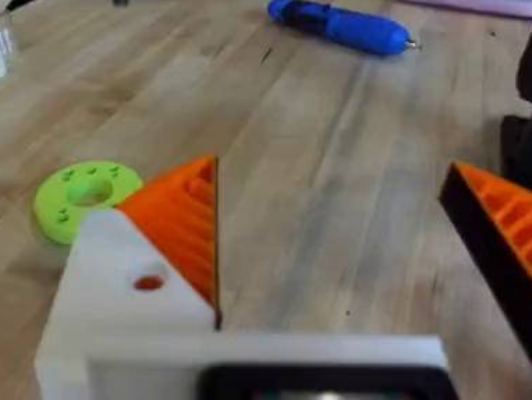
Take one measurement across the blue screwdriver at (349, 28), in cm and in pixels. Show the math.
Real span ~ 21.5 cm
Edges: (267, 10), (419, 44)
Span in pixels = sqrt((419 - 267)**2 + (44 - 10)**2) = 156 px
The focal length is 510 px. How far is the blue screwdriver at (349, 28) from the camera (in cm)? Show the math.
Depth = focal length * real span / span in pixels = 510 * 21.5 / 156 = 70.3 cm
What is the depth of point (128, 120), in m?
0.538
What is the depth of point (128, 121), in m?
0.535
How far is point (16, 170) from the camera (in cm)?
46.8
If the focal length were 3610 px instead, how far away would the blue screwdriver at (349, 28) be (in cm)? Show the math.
Depth = focal length * real span / span in pixels = 3610 * 21.5 / 156 = 497.5 cm
